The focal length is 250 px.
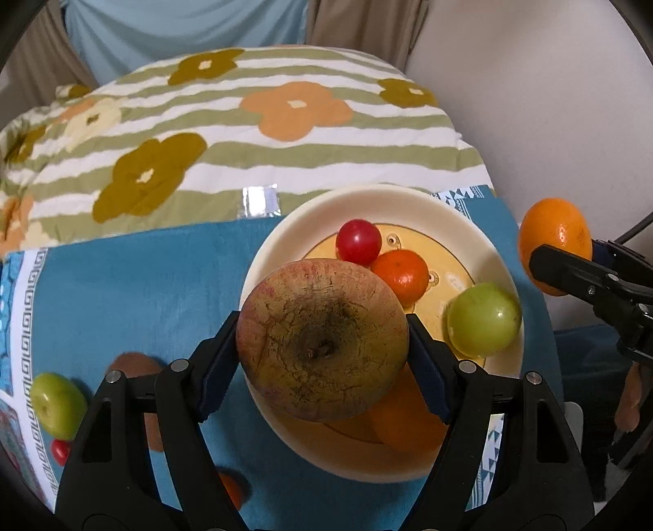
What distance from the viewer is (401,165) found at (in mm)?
508

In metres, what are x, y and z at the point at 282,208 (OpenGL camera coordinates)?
(-0.074, 0.075, -0.437)

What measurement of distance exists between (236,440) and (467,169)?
2.138 ft

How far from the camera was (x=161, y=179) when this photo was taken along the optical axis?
16.58 inches

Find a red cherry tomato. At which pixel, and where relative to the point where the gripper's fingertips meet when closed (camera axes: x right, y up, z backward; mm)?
(358, 241), offset (22, 40, -30)

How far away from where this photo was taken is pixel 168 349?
0.138 metres

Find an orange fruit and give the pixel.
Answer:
(408, 425)

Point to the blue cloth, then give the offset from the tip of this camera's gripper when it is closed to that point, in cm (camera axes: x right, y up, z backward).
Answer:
(143,286), offset (-13.9, 0.7, -2.6)

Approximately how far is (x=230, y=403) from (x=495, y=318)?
0.567 ft

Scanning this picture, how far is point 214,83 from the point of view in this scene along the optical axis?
1.959ft

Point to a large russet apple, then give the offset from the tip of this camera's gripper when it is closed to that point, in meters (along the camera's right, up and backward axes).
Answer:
(323, 341), offset (0.000, 0.004, 0.050)

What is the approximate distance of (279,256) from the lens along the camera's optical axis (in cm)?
15.5

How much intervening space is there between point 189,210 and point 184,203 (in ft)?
0.062

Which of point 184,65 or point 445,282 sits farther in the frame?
point 184,65

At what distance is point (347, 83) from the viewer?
664mm

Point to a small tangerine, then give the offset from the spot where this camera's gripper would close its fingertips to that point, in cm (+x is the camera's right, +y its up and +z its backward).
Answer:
(402, 273), offset (4.8, 2.1, -1.7)

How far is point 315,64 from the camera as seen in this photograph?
27.09 inches

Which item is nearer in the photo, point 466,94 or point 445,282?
point 445,282

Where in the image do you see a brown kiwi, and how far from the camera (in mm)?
[133,364], 104 mm

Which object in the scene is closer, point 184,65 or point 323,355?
point 323,355

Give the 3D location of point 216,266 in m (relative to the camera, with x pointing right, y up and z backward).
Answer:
(-0.079, -0.012, -0.173)

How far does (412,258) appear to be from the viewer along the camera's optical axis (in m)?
0.153

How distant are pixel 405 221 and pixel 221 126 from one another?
0.507 m
